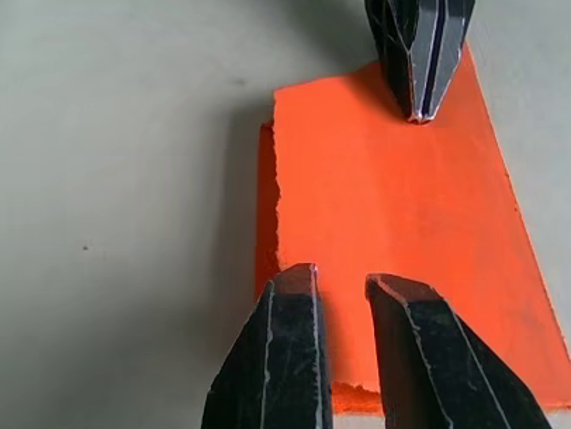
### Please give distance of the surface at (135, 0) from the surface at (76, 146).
65mm

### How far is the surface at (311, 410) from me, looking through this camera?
60mm

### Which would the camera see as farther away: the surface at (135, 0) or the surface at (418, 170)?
The surface at (135, 0)

